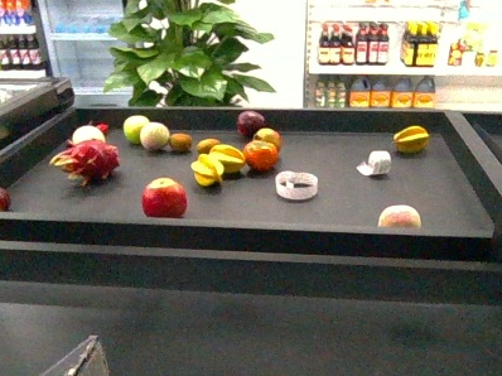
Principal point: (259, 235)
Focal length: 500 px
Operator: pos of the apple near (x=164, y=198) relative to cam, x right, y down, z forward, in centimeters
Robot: -20.1, -7.8, 106.5
